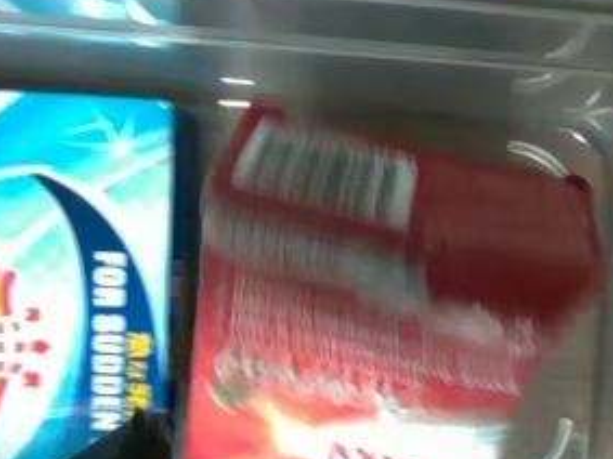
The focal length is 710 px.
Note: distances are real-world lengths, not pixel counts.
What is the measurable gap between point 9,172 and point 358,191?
3.03 inches

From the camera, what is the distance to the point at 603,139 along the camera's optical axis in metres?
0.188

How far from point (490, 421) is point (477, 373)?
1.1 cm

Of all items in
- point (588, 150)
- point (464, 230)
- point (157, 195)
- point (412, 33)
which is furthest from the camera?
point (588, 150)

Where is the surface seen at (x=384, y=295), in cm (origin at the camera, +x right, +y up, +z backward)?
(1.6, -1.4, -14.4)

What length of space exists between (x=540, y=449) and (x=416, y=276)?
86mm

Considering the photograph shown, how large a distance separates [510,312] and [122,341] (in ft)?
0.287

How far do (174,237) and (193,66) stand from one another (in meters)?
0.047

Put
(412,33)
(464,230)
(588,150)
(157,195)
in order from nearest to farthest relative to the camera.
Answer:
(412,33) < (464,230) < (157,195) < (588,150)

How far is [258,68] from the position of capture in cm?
19.0

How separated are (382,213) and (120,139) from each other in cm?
6.2

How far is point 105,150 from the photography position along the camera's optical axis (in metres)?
0.166

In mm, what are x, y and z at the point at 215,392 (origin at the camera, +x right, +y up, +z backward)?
(-18, -34, -153)

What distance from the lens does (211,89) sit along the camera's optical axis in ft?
0.631

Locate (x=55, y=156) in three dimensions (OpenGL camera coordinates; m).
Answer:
(-0.054, 0.016, -0.166)

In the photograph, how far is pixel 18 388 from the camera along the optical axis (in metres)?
0.171

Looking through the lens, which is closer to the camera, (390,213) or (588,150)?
(390,213)

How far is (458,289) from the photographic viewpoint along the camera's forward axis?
0.467ft

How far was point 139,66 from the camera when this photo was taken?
0.599 feet

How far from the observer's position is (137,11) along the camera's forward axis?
121 mm

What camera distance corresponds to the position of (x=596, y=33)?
0.325ft

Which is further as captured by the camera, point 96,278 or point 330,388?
point 96,278

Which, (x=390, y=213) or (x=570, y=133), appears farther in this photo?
(x=570, y=133)
